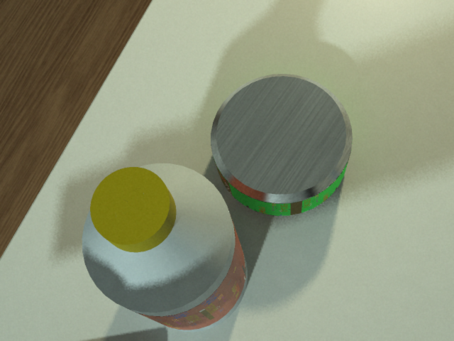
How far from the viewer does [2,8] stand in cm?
148.0

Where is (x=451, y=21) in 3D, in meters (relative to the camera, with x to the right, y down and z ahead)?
(0.156, -0.103, 0.385)

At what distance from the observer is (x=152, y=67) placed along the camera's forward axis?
397 millimetres

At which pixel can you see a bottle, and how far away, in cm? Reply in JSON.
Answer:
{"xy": [165, 246], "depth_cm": 21.8}

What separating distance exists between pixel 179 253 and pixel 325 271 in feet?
0.46

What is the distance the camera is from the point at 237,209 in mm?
353

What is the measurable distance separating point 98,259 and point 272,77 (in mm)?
168

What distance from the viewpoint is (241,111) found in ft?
1.11

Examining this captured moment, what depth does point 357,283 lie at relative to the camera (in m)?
0.33

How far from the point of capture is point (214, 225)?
0.774ft

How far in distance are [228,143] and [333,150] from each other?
2.45 inches

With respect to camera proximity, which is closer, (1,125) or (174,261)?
(174,261)

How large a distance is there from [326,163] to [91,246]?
147mm

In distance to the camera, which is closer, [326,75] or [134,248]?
[134,248]

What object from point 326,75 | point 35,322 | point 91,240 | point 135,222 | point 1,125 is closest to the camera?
point 135,222

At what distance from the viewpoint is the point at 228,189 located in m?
0.35

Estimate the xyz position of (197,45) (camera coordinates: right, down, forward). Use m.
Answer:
(-0.021, -0.089, 0.399)

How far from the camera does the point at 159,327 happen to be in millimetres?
333
